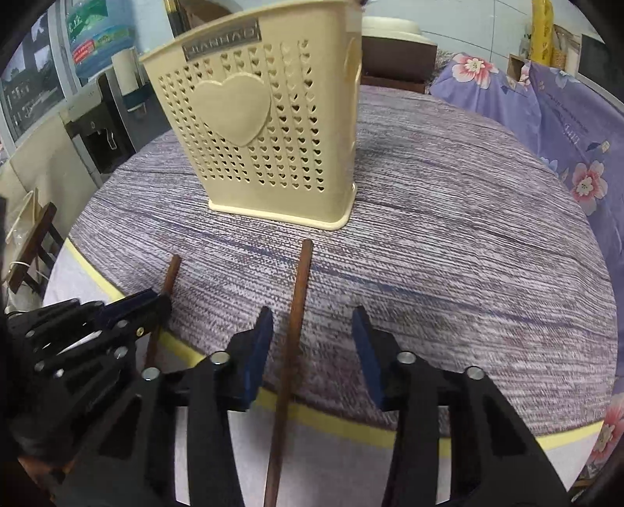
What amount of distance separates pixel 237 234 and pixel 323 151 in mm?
100

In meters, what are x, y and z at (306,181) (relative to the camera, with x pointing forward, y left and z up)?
(0.154, 0.004, 0.046)

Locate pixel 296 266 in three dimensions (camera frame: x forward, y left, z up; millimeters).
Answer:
(166, 11, -10)

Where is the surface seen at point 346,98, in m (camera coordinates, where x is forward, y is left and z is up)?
(0.107, -0.018, 0.081)

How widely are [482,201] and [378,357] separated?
199 mm

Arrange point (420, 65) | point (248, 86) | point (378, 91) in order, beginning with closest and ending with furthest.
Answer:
point (248, 86) < point (378, 91) < point (420, 65)

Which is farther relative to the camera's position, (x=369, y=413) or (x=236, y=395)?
(x=369, y=413)

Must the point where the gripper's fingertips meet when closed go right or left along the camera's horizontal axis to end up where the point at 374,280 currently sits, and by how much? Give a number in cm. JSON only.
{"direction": "right", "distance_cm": 3.9}

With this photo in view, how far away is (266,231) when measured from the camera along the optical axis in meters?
0.188

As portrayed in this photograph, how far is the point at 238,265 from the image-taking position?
17.0 centimetres

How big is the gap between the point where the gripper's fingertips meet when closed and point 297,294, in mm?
25

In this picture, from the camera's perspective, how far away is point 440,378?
0.218 feet

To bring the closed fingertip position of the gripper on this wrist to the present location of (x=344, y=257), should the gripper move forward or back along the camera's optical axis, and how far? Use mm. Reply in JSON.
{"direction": "forward", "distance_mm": 38}

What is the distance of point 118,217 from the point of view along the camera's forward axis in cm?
22.8

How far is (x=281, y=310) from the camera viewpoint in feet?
0.482

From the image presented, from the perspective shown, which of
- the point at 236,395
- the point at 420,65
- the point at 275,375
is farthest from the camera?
the point at 420,65

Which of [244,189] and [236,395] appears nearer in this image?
[236,395]

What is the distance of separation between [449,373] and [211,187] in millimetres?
210

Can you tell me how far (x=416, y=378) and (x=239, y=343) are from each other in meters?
0.068

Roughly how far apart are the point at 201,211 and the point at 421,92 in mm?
629

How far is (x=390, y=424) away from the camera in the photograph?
0.325 ft

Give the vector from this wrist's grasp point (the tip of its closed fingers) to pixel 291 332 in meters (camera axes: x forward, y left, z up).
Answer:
(0.006, 0.014, -0.011)

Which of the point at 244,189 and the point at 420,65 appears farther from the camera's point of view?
the point at 420,65

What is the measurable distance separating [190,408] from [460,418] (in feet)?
0.273

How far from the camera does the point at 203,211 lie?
0.211 m

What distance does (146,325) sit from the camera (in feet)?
0.389

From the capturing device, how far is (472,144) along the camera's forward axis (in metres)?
0.252
